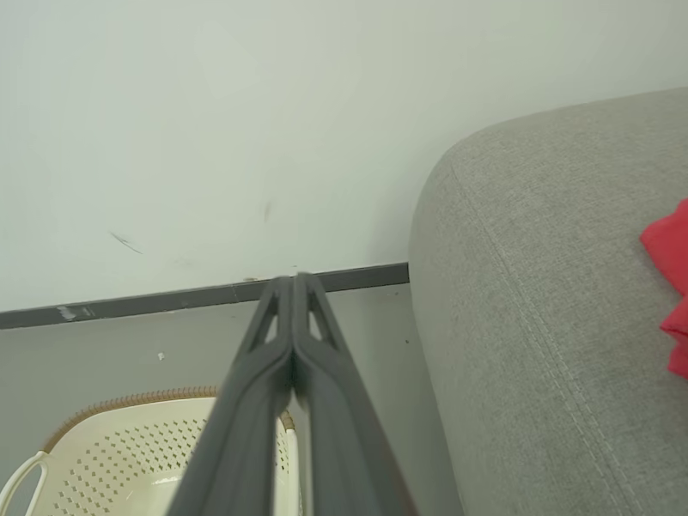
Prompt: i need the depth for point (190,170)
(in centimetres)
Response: 57.0

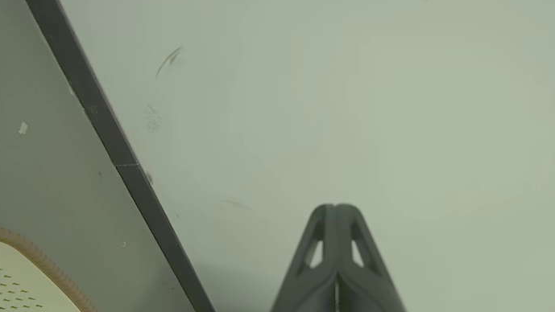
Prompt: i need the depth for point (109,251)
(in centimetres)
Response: 66.0

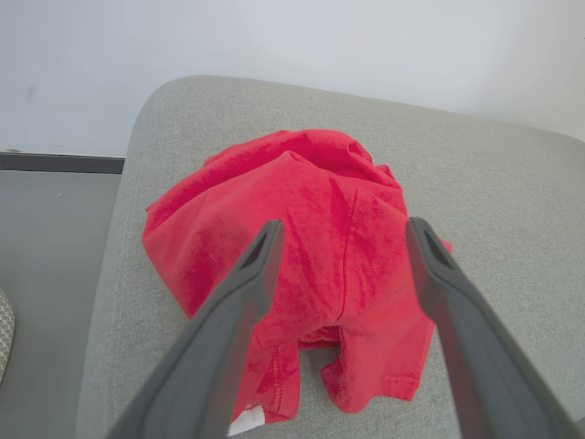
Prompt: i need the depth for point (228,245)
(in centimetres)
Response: 14.8

